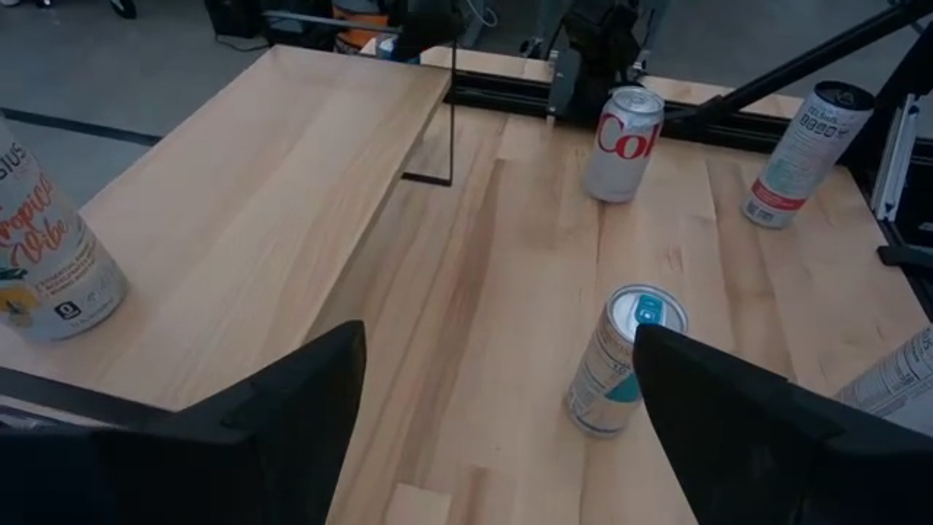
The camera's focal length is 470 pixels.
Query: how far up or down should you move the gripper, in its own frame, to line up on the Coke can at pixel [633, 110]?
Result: up 0.042 meters
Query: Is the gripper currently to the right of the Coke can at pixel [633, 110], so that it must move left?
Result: no
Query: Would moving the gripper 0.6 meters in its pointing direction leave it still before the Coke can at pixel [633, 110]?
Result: no
